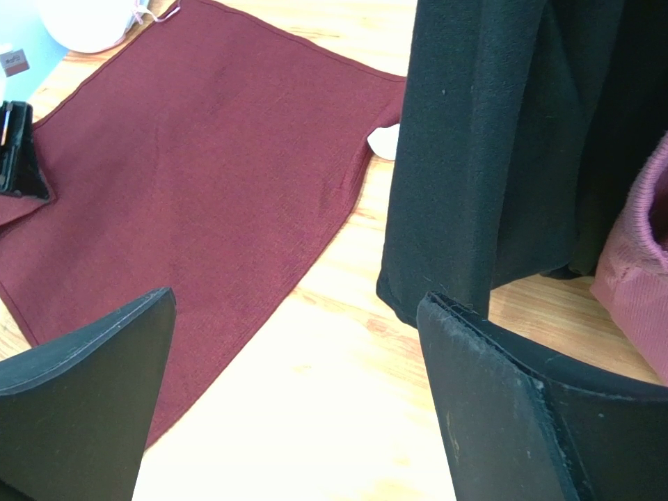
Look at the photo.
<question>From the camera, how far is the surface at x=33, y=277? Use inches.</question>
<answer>19.5</answer>
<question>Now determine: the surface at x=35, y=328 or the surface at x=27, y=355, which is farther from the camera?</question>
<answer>surface at x=35, y=328</answer>
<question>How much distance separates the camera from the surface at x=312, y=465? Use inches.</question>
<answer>14.0</answer>
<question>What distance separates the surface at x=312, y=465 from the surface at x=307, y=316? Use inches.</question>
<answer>4.9</answer>
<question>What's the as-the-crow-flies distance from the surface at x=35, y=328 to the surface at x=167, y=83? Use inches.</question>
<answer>14.4</answer>
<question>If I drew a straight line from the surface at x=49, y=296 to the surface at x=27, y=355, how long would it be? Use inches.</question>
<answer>18.6</answer>
